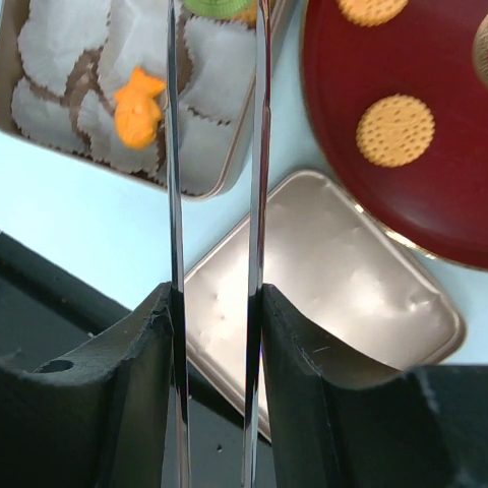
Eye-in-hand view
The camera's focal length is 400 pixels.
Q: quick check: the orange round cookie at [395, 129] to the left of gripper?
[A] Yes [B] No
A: B
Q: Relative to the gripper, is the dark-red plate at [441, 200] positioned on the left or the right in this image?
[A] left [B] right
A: B
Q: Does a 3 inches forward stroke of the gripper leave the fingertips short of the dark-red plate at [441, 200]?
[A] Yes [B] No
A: A
